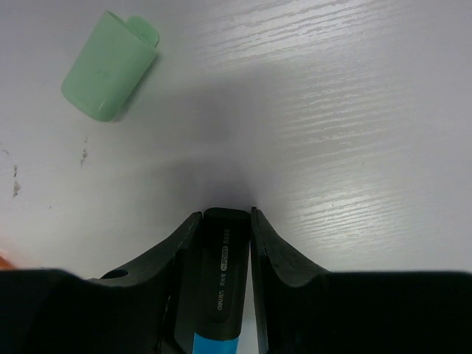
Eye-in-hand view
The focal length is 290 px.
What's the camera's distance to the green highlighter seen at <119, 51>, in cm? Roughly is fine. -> 11
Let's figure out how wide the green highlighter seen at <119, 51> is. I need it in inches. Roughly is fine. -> 1
